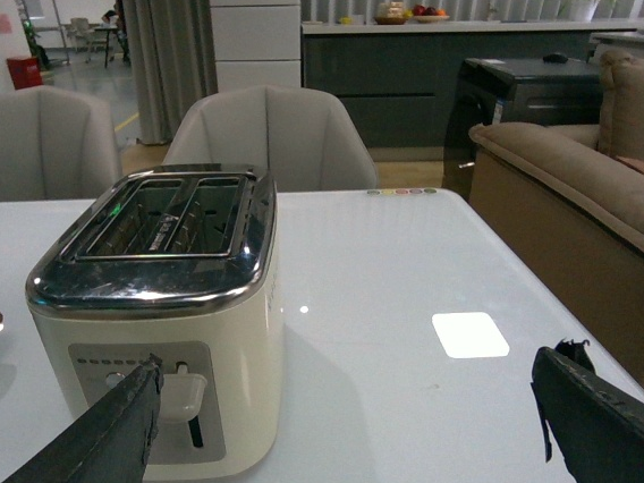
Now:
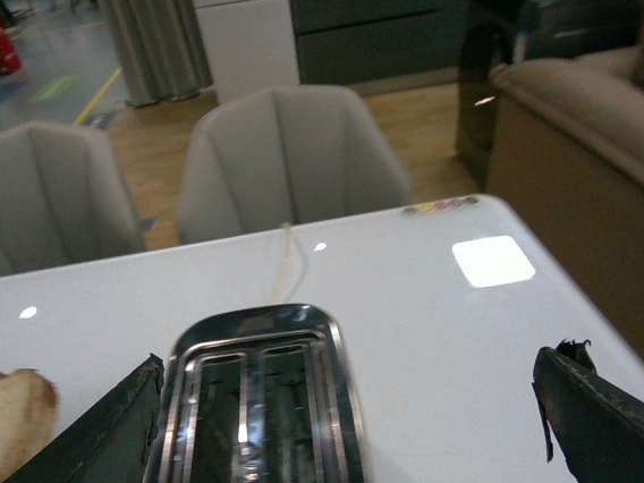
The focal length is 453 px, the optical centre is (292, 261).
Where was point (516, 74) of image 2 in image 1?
[491, 131]
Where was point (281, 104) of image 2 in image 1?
[271, 99]
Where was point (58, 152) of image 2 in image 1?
[61, 112]
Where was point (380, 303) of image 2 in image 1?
[330, 244]
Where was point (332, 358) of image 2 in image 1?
[260, 184]
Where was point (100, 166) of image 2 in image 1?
[97, 127]
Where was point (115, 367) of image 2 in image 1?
hidden
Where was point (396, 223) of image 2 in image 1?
[357, 199]
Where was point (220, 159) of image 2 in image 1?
[208, 137]
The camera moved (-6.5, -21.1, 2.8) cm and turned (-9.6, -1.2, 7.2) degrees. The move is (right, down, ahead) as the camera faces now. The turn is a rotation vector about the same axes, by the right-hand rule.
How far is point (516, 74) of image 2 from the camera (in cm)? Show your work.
Same point in image 1: (491, 131)
Lens distortion: small
With the camera's turn undone = (491, 131) rotated by (9.6, 1.2, -7.2) degrees = (493, 15)
Shift in y = 15 - 74 = -59 px
Pixels from centre = 15 - 261 = -246 px
Depth = (focal length * move down - pixels from centre * move ahead) / shift = (453 * (-21.1) - (-246) * 2.8) / (-59) = (-9558.3 - (-688.8)) / (-59) = -8869.5 / (-59) = 150.3 cm
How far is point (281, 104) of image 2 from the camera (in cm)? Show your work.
Same point in image 1: (271, 99)
Lens distortion: small
With the camera's turn undone = (271, 99) rotated by (9.6, 1.2, -7.2) degrees = (253, 11)
Shift in y = 11 - 104 = -93 px
Pixels from centre = 11 - 261 = -250 px
Depth = (focal length * move down - pixels from centre * move ahead) / shift = (453 * (-21.1) - (-250) * 2.8) / (-93) = (-9558.3 - (-700)) / (-93) = -8858.3 / (-93) = 95.3 cm
